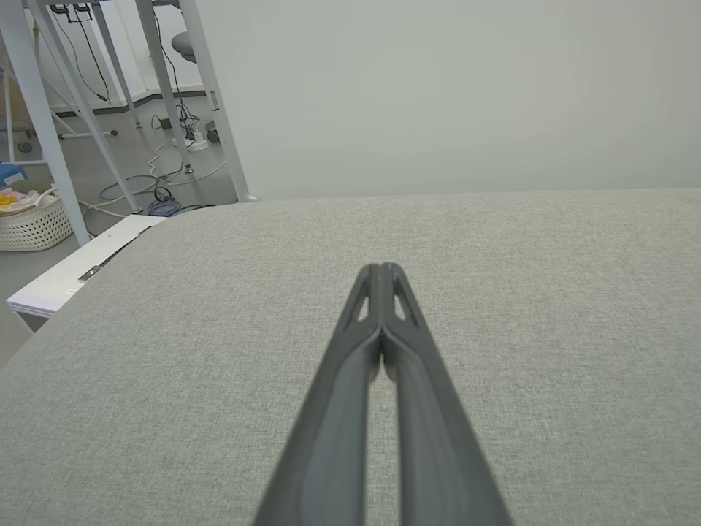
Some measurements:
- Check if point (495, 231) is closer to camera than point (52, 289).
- yep
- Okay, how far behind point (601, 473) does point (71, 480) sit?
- approximately 1.3 inches
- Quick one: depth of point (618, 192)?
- approximately 16.9 inches
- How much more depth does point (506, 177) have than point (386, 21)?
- approximately 5.2 inches
